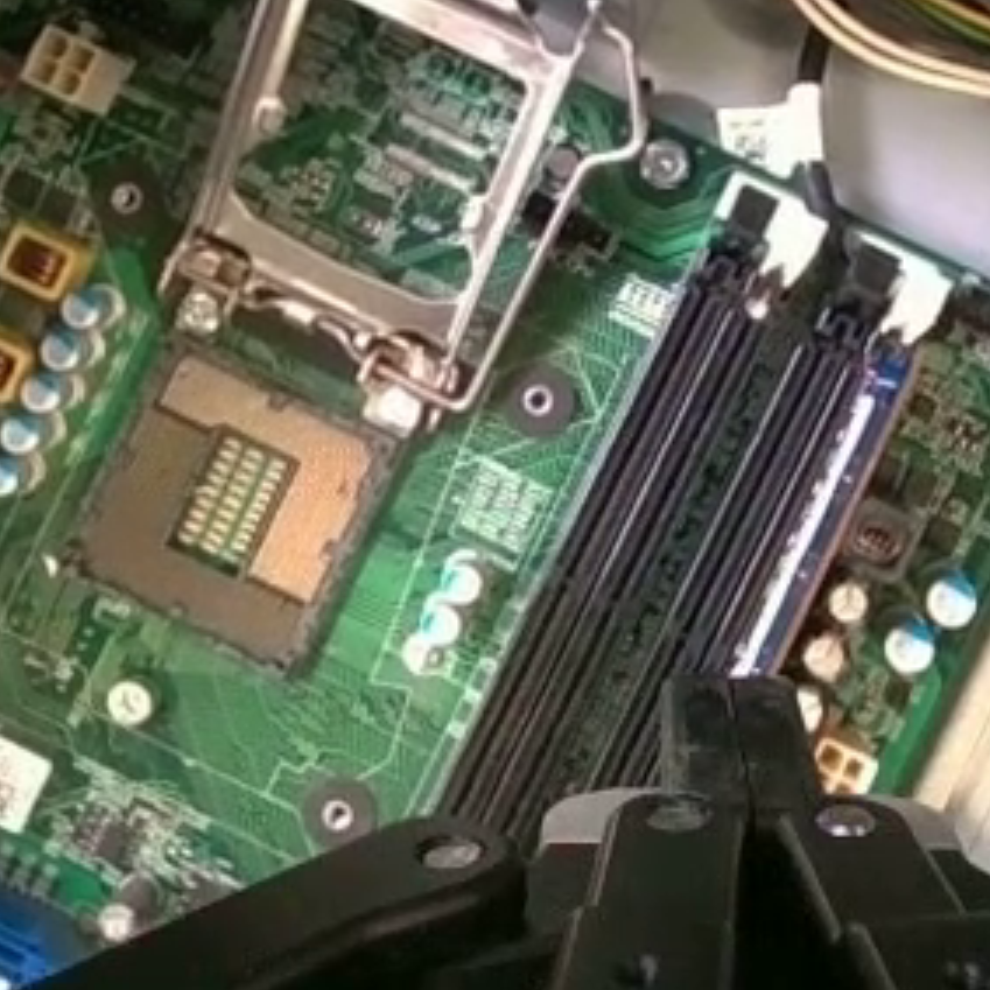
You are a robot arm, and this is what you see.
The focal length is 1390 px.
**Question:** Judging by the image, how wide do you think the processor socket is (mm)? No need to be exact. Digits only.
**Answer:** 40

